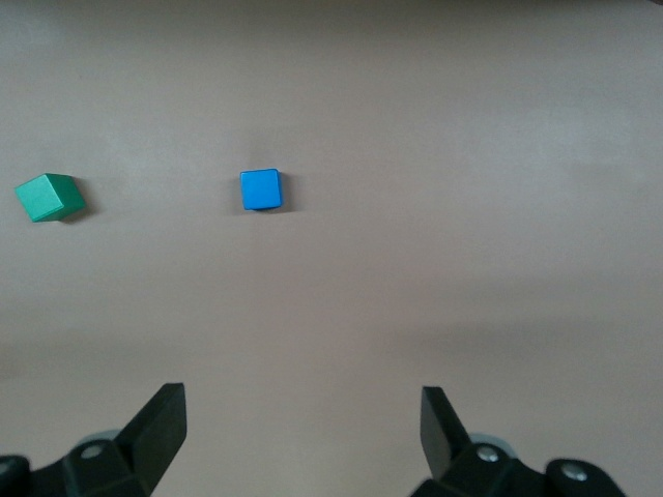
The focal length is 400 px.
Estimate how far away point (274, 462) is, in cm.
62.4
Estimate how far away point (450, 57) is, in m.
0.56
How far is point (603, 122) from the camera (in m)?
0.58
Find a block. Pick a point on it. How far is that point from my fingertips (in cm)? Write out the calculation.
Where the fingertips would meet: at (307, 396), depth ≈ 16.4 cm
Block: at (49, 197), depth ≈ 52.2 cm
Forward = object depth − fingertip depth = 52.2 − 16.4 = 35.8 cm
Right of the fingertips ≈ -36.4 cm
Down from the fingertips ≈ -12.9 cm
Distance = √(forward² + right² + down²) = √(35.8² + (-36.4)² + (-12.9)²) = 52.7 cm
